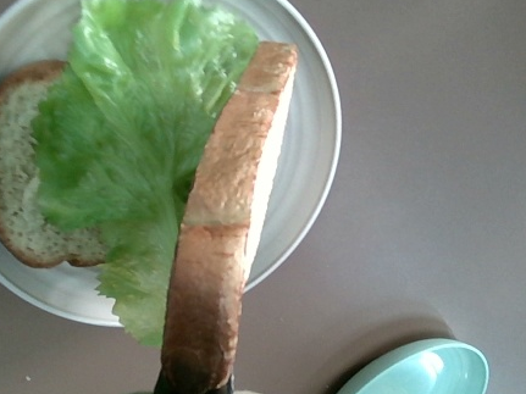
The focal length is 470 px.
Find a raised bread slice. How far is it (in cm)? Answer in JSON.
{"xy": [226, 225], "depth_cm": 10.9}
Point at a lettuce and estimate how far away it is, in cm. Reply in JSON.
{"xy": [138, 140], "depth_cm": 15.4}
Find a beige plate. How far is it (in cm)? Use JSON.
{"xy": [315, 140], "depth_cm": 27.4}
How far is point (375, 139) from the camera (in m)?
0.310
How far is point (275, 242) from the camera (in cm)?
29.5
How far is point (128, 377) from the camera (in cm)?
32.7
